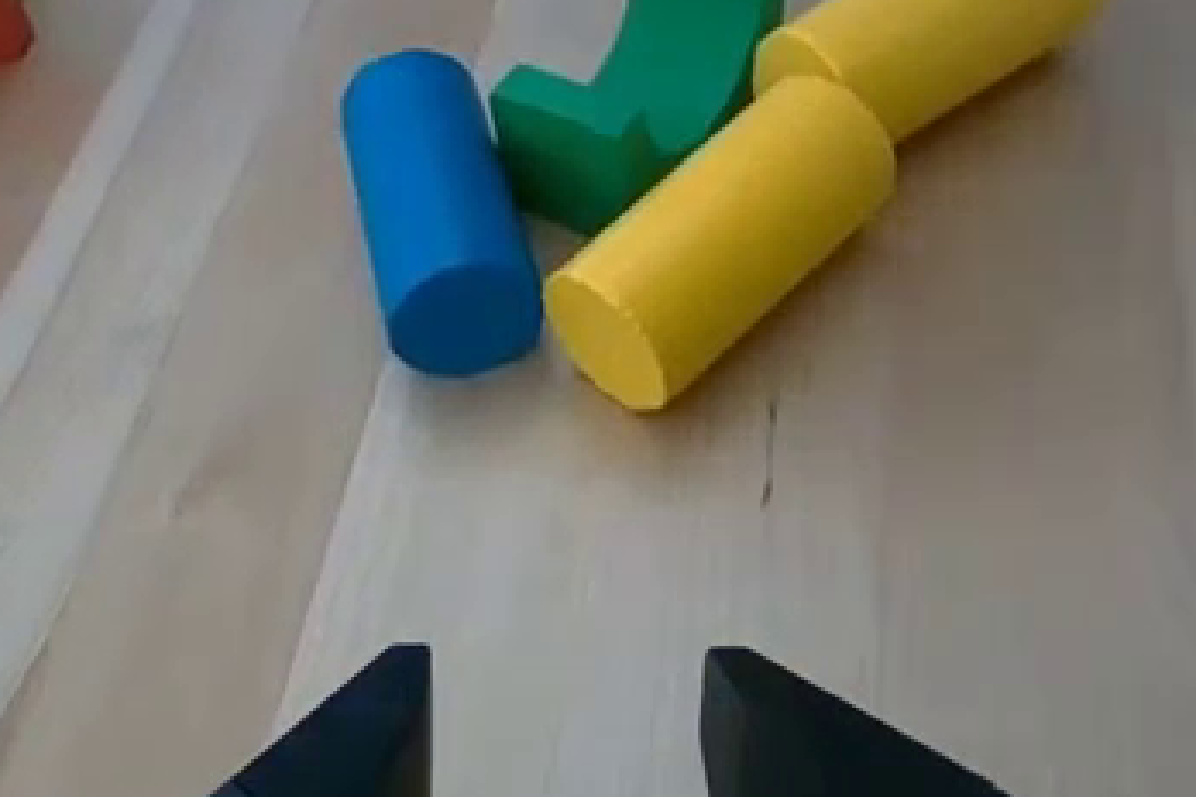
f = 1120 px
Carrying the yellow cylinder seen at x=661, y=293 to the blue cylinder seen at x=441, y=225 means a horizontal move to the left in the frame.
Looking at the image, the yellow cylinder seen at x=661, y=293 is positioned relative to the green block seen at x=592, y=139 in this vertical direction: down.
